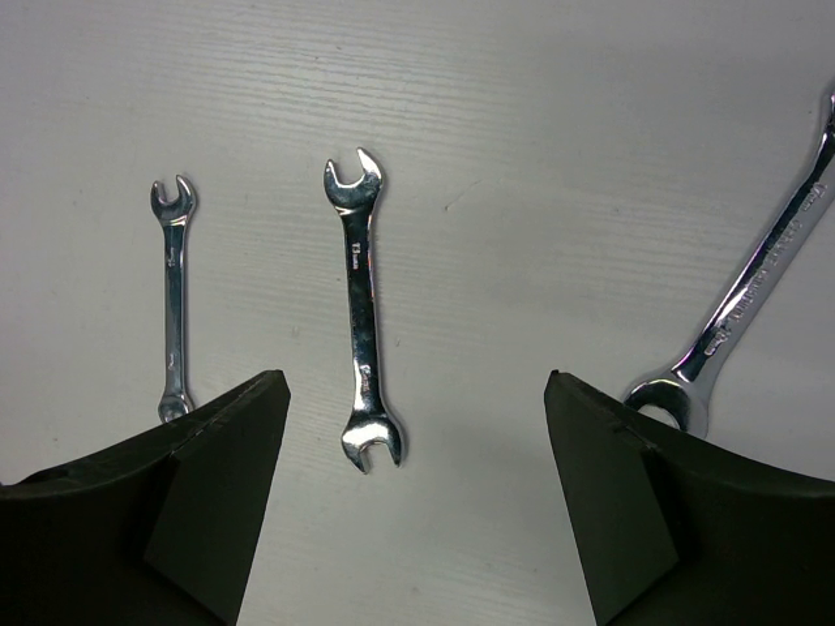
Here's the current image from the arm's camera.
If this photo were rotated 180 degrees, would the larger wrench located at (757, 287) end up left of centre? yes
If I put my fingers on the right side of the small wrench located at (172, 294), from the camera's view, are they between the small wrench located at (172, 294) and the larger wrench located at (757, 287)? yes
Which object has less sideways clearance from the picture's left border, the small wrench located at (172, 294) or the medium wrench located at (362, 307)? the small wrench
